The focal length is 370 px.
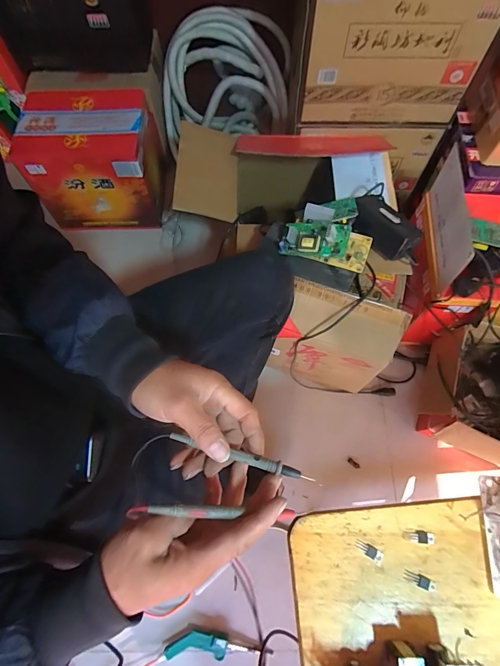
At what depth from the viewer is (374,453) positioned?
89.6 centimetres

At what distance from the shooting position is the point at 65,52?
3.208ft

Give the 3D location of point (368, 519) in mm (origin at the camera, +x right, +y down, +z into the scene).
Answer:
(122, 193, 376)

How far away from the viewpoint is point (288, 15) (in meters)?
1.04

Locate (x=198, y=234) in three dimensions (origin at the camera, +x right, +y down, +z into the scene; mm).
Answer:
(-164, -312, 1172)

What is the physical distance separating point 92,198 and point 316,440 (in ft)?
3.00

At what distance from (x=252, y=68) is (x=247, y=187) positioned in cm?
33.2

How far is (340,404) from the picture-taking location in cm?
96.5

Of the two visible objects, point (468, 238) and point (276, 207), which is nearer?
point (468, 238)

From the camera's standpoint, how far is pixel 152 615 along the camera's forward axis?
30.94 inches

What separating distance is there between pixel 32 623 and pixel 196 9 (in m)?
1.33

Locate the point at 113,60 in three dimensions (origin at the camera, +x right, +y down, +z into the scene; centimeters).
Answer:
(-36.3, -72.5, 99.7)

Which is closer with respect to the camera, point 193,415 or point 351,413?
point 193,415

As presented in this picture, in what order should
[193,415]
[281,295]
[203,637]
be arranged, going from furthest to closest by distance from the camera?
1. [203,637]
2. [281,295]
3. [193,415]

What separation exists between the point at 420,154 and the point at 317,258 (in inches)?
21.86

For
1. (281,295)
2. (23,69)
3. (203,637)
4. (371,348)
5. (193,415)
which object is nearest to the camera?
(193,415)

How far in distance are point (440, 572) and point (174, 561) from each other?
26.4 centimetres

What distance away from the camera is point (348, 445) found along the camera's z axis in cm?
92.6

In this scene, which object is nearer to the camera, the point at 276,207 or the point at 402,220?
the point at 402,220

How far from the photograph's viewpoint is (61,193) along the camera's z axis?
3.406ft

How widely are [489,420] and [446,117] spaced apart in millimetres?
730

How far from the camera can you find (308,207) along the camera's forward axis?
697 millimetres

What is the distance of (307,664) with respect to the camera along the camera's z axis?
33.1 centimetres
